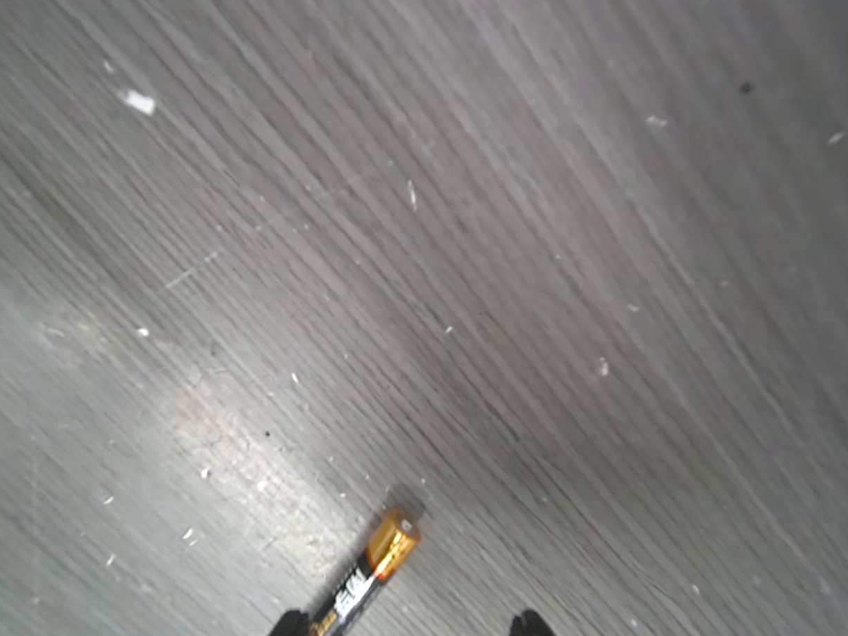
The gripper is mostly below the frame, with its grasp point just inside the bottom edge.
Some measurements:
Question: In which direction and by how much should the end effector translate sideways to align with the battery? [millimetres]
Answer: left: 3 mm

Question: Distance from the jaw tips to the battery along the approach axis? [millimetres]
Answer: 27 mm

